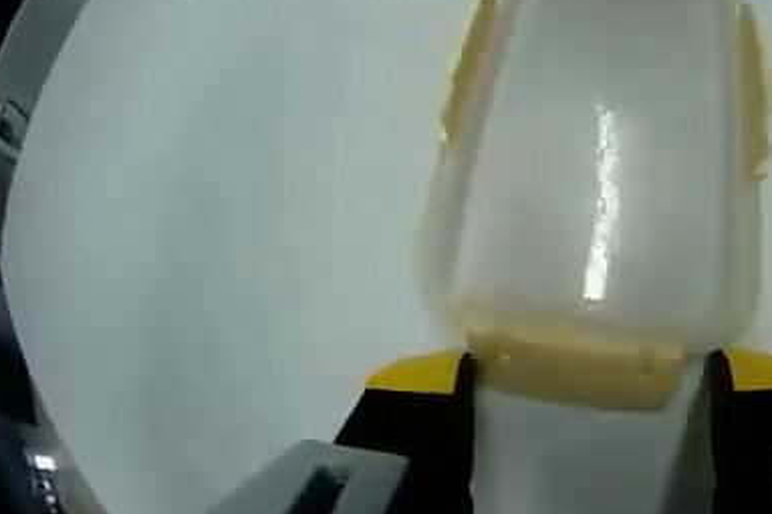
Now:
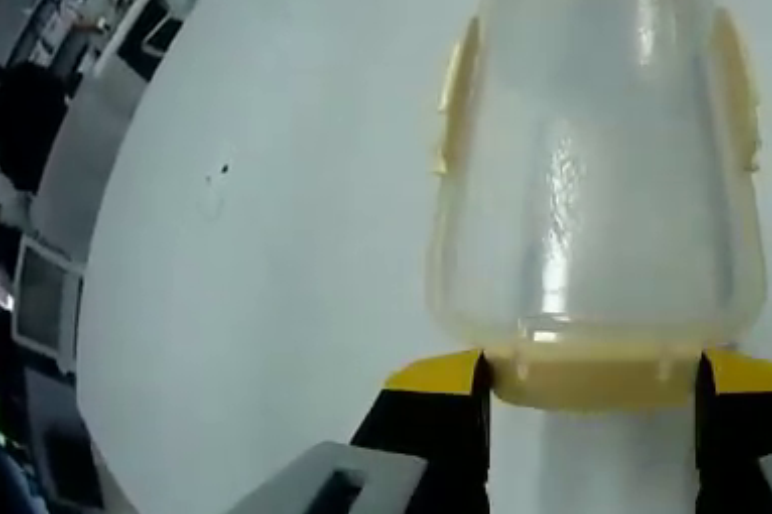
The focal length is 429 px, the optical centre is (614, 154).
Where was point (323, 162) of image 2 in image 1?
out of view
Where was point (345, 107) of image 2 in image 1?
out of view
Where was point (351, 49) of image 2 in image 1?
out of view
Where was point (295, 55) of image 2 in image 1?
out of view
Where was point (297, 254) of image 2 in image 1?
out of view
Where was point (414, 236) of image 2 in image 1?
out of view
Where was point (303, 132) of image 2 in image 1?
out of view
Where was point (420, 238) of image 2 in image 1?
out of view
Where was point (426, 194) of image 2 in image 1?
out of view
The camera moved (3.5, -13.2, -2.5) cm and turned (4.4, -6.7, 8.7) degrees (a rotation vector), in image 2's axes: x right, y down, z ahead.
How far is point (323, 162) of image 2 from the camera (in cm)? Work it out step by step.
Same point in image 1: out of view, so can't triangulate
Depth ≈ 28.4 cm
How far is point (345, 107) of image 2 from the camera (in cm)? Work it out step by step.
Same point in image 1: out of view, so can't triangulate
Depth ≈ 30.8 cm
